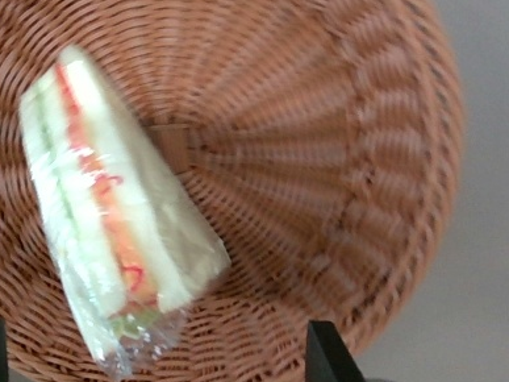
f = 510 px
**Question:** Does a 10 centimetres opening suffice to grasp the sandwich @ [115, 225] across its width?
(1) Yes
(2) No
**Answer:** 1

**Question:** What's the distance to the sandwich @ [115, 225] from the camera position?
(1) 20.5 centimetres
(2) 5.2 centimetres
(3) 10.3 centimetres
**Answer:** 1

